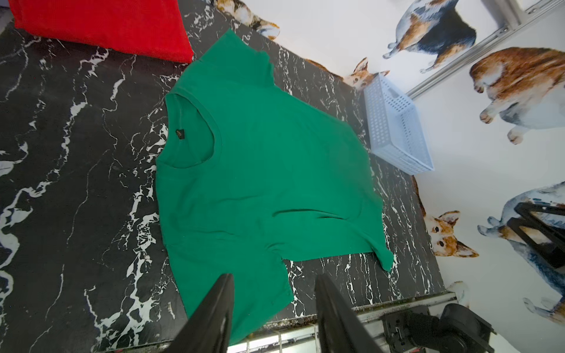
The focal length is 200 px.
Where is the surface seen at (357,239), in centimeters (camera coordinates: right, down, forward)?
(21.0, 16.2, 51.2)

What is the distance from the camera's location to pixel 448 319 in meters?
0.400

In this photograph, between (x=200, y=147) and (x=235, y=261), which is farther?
(x=200, y=147)

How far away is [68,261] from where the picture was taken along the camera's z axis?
0.805ft

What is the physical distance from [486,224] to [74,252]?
100.5 centimetres

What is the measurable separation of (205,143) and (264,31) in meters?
0.446

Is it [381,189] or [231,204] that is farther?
[381,189]

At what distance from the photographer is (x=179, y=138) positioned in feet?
1.199

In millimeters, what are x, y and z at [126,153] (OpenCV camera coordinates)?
(-240, -28, 317)

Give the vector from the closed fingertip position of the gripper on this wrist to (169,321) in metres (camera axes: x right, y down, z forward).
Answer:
(-0.148, 0.143, 0.178)

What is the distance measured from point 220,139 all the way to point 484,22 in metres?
0.912

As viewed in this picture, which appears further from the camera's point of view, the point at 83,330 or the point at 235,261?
the point at 235,261

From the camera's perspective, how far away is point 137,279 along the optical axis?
27.2 cm

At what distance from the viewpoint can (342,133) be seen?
0.645 metres

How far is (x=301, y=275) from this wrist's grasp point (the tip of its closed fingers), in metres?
0.339

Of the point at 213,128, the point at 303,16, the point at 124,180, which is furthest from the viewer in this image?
the point at 303,16

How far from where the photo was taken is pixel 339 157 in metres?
0.594

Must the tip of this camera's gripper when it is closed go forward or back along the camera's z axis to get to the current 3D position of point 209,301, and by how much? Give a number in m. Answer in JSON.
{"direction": "back", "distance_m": 0.021}

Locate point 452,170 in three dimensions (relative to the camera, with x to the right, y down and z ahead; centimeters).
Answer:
(64.9, -0.6, 72.5)

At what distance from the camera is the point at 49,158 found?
0.268m

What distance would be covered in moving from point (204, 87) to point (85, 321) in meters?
0.400

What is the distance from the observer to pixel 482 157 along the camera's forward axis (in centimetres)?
66.5

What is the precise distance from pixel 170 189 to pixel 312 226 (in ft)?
0.981

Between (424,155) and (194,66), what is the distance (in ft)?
2.754

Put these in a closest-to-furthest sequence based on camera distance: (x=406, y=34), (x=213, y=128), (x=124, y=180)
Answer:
(x=124, y=180)
(x=213, y=128)
(x=406, y=34)

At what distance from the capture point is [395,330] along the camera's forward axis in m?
0.457

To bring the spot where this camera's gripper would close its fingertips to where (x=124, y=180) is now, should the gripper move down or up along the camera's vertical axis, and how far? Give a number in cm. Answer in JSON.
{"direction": "up", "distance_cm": 3.8}
